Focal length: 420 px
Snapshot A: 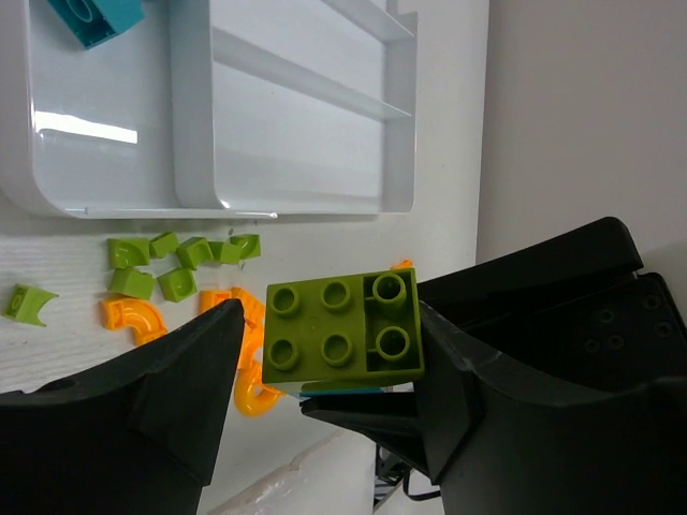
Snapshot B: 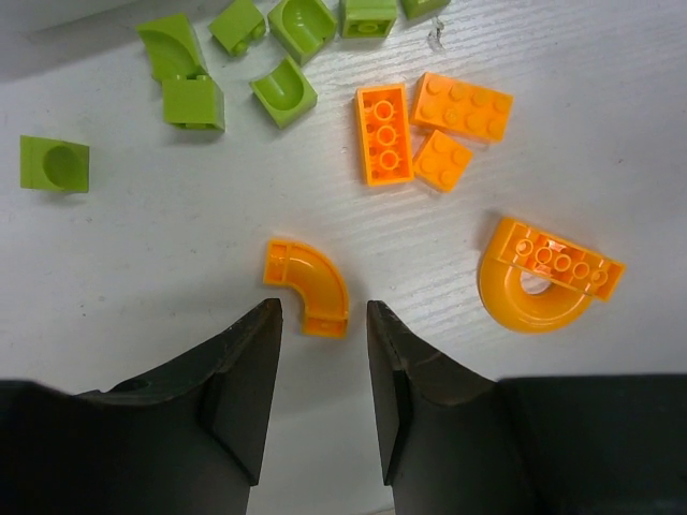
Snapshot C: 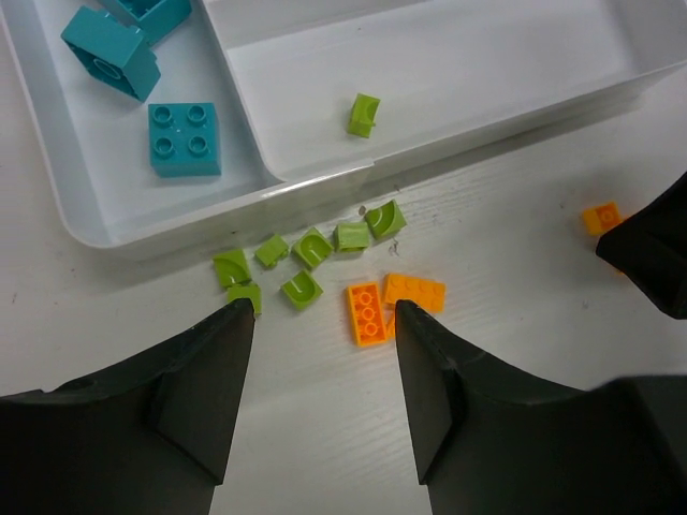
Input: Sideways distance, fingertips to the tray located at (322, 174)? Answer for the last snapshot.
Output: Close to 0.4cm to the left.
